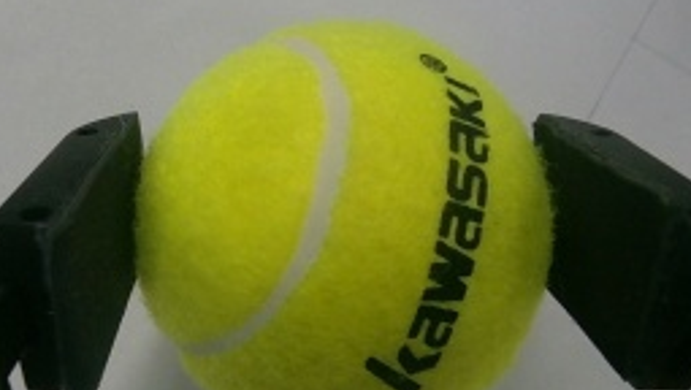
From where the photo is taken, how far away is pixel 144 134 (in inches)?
5.94

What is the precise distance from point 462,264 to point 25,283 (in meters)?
0.059

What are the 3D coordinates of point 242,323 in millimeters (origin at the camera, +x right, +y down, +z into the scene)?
(-15, 19, 85)

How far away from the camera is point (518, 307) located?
0.092 meters

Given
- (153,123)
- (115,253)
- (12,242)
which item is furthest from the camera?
(153,123)

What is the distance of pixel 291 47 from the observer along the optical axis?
0.307 feet

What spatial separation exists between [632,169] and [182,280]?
2.73 inches

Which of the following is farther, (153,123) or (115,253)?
(153,123)

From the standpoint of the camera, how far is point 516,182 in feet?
0.303

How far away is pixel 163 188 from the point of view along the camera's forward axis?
93 millimetres

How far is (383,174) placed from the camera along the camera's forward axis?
0.268ft

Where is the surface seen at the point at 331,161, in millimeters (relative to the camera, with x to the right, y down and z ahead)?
(-2, -5, 82)

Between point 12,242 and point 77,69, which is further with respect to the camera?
point 77,69

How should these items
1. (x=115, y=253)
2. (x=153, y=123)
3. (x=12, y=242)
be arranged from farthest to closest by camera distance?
(x=153, y=123)
(x=115, y=253)
(x=12, y=242)

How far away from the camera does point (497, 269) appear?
0.088 meters

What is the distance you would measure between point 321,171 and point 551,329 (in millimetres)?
99

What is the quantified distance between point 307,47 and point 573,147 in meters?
0.046

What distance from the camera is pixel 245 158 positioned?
8.5 cm

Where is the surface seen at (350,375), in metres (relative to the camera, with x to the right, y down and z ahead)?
(0.001, 0.026, 0.086)

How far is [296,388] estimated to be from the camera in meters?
0.088

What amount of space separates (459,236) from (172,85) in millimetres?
101

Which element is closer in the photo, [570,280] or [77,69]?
[570,280]
